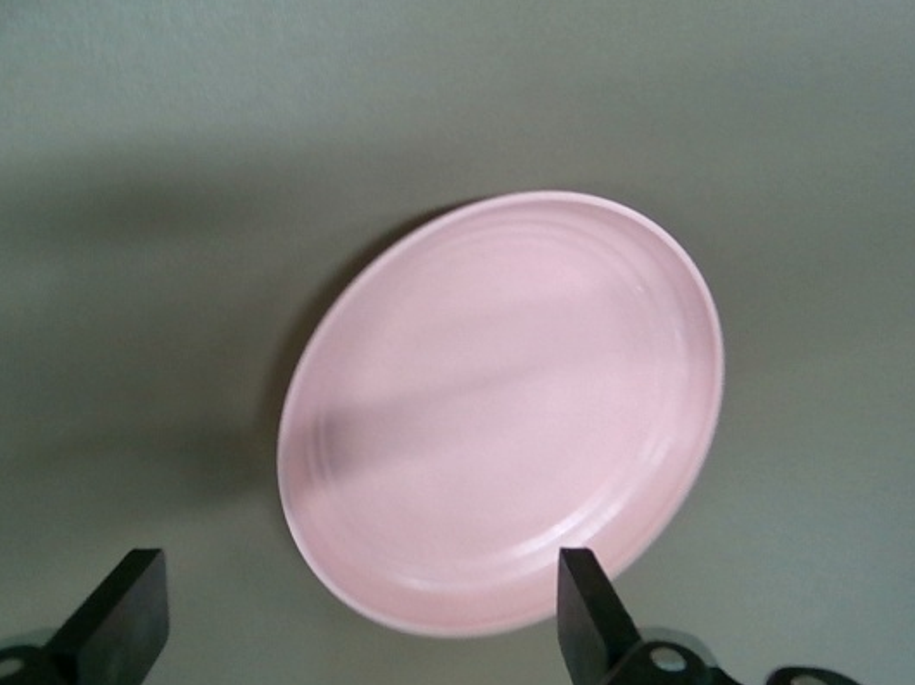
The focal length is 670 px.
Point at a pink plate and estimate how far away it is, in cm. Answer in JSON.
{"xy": [501, 399], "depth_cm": 29.0}
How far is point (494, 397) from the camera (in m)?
0.289
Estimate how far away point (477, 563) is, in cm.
30.6
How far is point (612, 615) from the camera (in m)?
0.119
